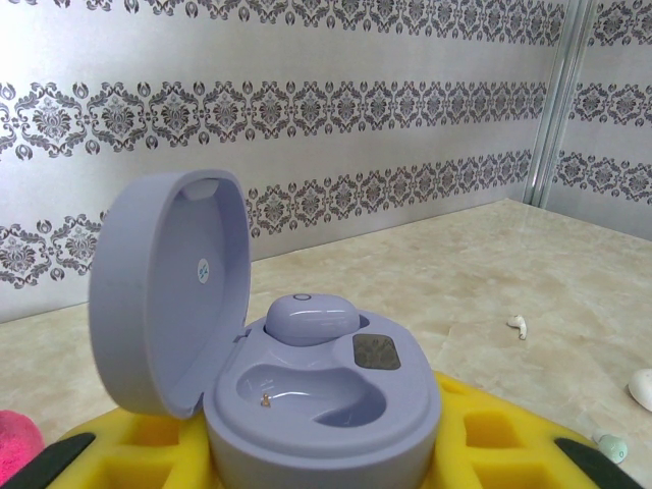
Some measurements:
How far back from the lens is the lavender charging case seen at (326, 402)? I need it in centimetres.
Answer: 7.1 centimetres
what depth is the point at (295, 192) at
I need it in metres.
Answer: 0.571 metres
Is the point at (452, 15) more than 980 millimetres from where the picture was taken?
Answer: No
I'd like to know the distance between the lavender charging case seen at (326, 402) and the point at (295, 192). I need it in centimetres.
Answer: 51.2 centimetres
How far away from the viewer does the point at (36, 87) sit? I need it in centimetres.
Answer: 37.0 centimetres
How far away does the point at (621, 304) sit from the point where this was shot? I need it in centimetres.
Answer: 48.2 centimetres
